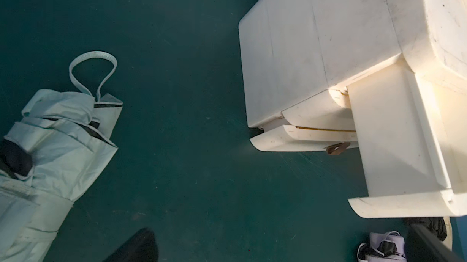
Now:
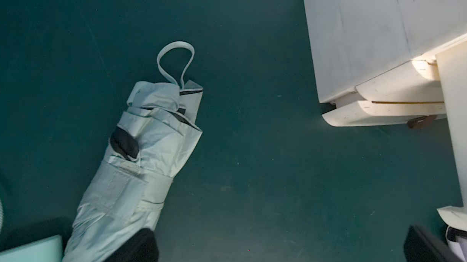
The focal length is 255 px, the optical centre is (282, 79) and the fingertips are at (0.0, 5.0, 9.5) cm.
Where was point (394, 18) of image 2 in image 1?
[315, 52]
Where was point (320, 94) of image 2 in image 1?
[249, 119]
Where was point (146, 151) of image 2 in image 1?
[42, 168]
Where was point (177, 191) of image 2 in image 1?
[76, 219]
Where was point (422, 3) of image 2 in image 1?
[336, 43]
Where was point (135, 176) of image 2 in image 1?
[22, 197]
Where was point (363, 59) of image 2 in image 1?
[289, 86]
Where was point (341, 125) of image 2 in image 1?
[268, 149]
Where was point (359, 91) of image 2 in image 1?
[285, 116]
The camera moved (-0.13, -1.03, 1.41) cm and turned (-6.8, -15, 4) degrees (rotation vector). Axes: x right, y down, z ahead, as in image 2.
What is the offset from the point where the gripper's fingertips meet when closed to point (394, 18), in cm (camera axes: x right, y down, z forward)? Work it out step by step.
In image 1: (315, 52)
Lens distortion: small
Without the rotation = (315, 52) rotated by (6.8, 15, -4) degrees = (385, 13)
Parallax in x = 385 - 394 = -9 px, too small to triangulate
Depth by eye ≈ 22.9 cm
Right of the camera ≈ 10.0 cm
Down from the camera ≈ -5.2 cm
Offset = (right, down, depth) - fingertips = (10.0, -5.2, 22.9) - (0.0, 5.0, 9.5) = (10.0, -10.2, 13.4) cm
Between the fingers? no
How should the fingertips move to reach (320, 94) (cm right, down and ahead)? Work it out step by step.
In image 1: (249, 119)
Lens distortion: small
Without the rotation = (249, 119) rotated by (6.8, 15, -4) degrees = (318, 88)
Parallax in y = 88 - 94 = -6 px, too small to triangulate
Depth by eye ≈ 34.1 cm
Right of the camera = (x - centre x) * depth / focal length = (320 - 282) * 34.1 / 255 = 5.1 cm
Down from the camera = (y - centre y) * depth / focal length = (94 - 79) * 34.1 / 255 = 2.0 cm
Offset = (right, down, depth) - fingertips = (5.1, 2.0, 34.1) - (0.0, 5.0, 9.5) = (5.1, -3.0, 24.6) cm
Between the fingers? no
